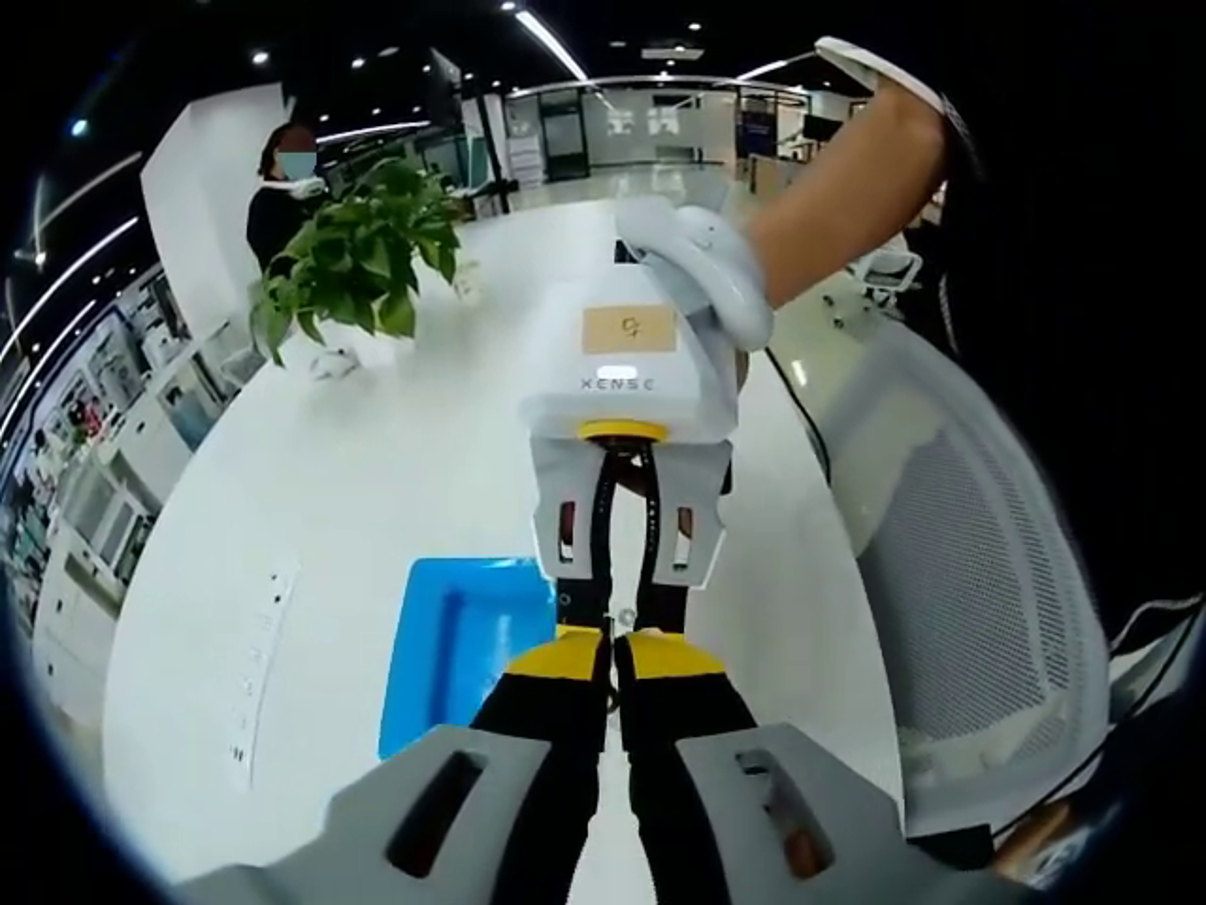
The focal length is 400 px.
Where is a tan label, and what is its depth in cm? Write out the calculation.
Position in the image: (622, 329)
Edge pixels: (583, 329), (675, 329)
Span in the image = 675 - 583 = 92 px
Real span: about 2.5 cm
Distance = focal length * real span / span in the image = 400 * 2.5 / 92 = 10.9 cm
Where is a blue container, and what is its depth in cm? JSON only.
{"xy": [475, 613], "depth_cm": 29.7}
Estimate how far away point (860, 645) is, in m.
0.240
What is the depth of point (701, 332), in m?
0.113
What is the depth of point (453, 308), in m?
0.744
